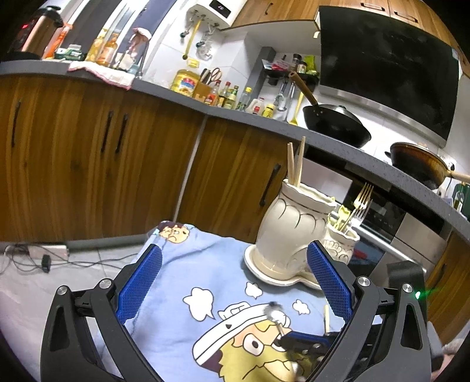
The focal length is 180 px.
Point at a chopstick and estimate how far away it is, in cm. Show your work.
Location: (291, 171)
Opposite edges: (290, 142), (291, 184)
Span in the image = √((291 − 290)² + (184 − 142)²) = 42 px
Actual span ≈ 5.4 cm
Depth = focal length × actual span / span in the image = 180 × 5.4 / 42 = 23.1 cm
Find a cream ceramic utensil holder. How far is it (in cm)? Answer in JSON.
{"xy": [296, 219], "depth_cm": 21.2}
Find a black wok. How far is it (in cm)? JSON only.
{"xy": [333, 121], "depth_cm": 61.1}
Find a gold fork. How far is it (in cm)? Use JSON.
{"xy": [361, 203], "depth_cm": 29.1}
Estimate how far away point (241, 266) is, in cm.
26.8
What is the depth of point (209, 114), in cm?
74.7
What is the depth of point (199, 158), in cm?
81.8
